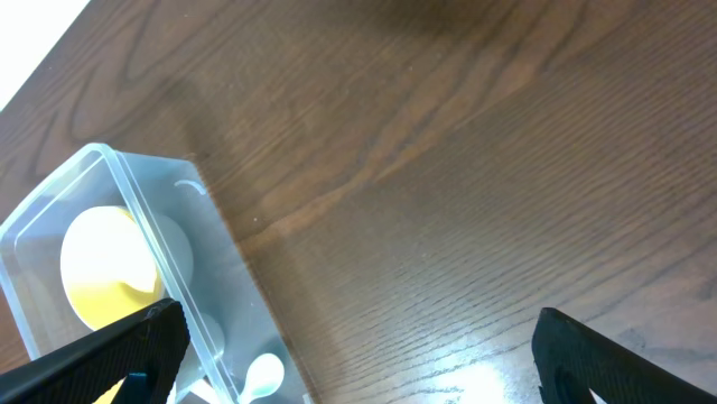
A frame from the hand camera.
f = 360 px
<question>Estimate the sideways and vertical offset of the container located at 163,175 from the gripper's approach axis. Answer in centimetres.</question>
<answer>It's 18.6 centimetres left and 5.1 centimetres down.</answer>
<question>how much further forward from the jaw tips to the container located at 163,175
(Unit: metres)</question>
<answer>0.253 metres forward.</answer>
